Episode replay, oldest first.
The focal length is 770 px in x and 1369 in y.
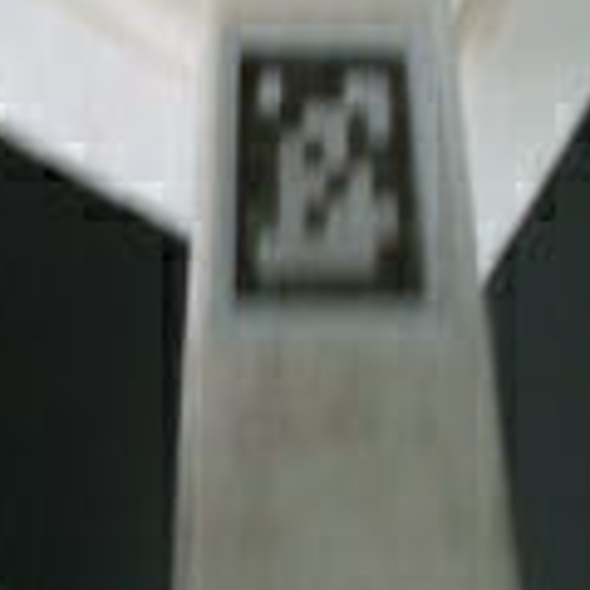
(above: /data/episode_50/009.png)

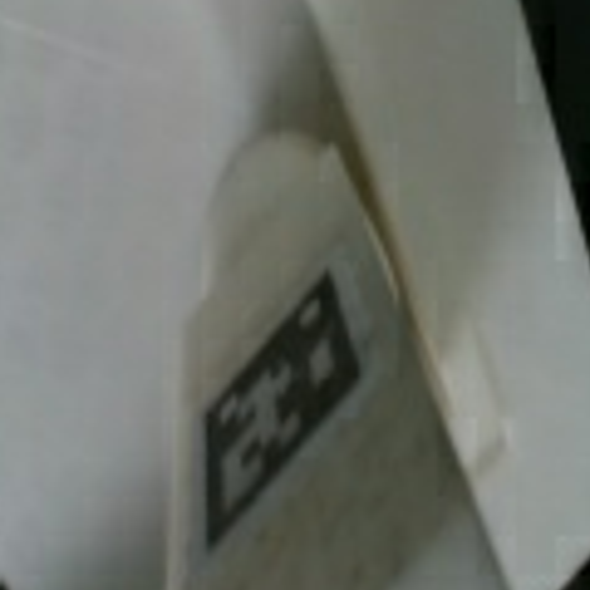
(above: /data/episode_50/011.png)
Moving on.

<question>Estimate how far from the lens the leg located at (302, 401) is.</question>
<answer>~0.091 m</answer>
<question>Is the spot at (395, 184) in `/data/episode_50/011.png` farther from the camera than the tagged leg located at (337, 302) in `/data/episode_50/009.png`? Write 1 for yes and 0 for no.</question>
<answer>1</answer>
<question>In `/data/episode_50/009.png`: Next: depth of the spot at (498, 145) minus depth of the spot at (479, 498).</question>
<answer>~0.067 m</answer>
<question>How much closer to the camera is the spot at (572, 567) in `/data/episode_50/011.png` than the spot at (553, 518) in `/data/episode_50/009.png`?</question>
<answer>0.108 m</answer>
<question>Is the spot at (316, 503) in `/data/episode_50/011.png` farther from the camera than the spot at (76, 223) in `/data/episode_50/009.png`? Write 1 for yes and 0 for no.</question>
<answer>0</answer>
